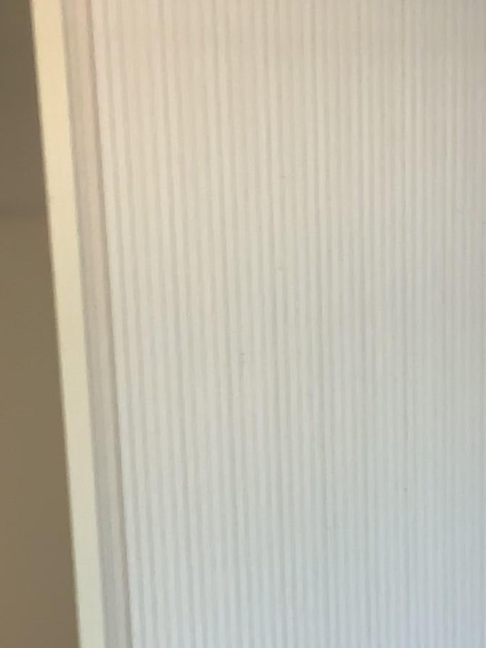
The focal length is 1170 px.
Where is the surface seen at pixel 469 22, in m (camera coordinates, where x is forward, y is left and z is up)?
(1.37, -0.26, 0.35)

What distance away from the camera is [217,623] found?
1.30 m

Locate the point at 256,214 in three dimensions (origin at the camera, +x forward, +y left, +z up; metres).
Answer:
(1.26, -0.01, 0.12)

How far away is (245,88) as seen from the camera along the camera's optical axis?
1238mm

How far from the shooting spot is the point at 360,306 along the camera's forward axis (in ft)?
4.41

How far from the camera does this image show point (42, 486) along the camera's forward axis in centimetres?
125

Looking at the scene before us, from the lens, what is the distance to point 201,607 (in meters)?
1.29

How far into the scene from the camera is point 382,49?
1316mm

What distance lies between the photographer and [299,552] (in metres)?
1.34

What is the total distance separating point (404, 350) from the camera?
1.38 metres

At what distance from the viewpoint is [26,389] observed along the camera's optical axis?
1259mm
